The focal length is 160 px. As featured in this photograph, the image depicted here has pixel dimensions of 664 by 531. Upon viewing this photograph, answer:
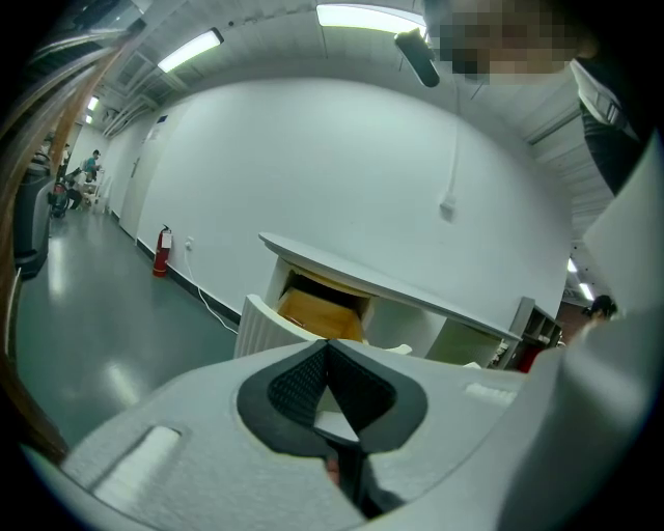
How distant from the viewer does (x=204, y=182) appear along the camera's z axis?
0.939m

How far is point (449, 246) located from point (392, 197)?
0.449 meters

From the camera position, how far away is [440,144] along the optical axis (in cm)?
74.5

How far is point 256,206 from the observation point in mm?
909

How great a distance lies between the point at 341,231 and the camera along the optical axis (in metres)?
0.878

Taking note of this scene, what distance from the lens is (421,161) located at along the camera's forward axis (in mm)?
777

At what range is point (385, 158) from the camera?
2.641 ft

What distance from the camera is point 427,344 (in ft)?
2.695

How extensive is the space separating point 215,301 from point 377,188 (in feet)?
4.323

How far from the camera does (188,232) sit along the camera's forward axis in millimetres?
989

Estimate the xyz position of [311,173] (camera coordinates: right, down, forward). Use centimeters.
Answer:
(-11.7, -55.5, 86.0)

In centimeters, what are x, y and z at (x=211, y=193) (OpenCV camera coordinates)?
(-88.8, -53.7, 93.3)

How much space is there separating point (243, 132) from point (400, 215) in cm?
128.8

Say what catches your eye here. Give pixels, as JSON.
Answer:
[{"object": "drawer", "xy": [265, 328]}]

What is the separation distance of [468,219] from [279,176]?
121.2cm
